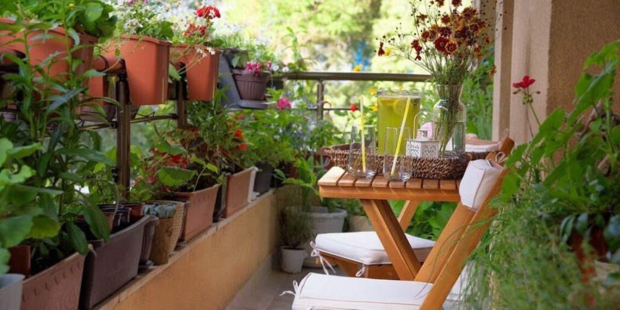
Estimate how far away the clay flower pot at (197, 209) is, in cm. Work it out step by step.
Endpoints: (187, 192), (187, 242)
Physical span ~ 19.3 cm
Apparent span = 242 - 192 = 50 px
Focal length ~ 780 px
Depth = focal length * physical span / apparent span = 780 * 19.3 / 50 = 301.1 cm
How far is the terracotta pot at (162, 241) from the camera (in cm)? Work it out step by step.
Endpoints: (167, 218), (158, 265)
Physical span ~ 16.0 cm
Apparent span = sqrt((167 - 158)**2 + (265 - 218)**2) = 48 px
Depth = focal length * physical span / apparent span = 780 * 16.0 / 48 = 260.0 cm
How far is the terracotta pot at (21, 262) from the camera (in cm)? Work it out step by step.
Endpoints: (25, 245), (25, 276)
Physical span ~ 6.4 cm
Apparent span = 276 - 245 = 31 px
Depth = focal length * physical span / apparent span = 780 * 6.4 / 31 = 161.0 cm
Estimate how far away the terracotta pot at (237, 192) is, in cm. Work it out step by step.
Endpoints: (254, 167), (224, 217)
Physical span ~ 27.0 cm
Apparent span = sqrt((254 - 224)**2 + (217 - 167)**2) = 58 px
Depth = focal length * physical span / apparent span = 780 * 27.0 / 58 = 363.1 cm
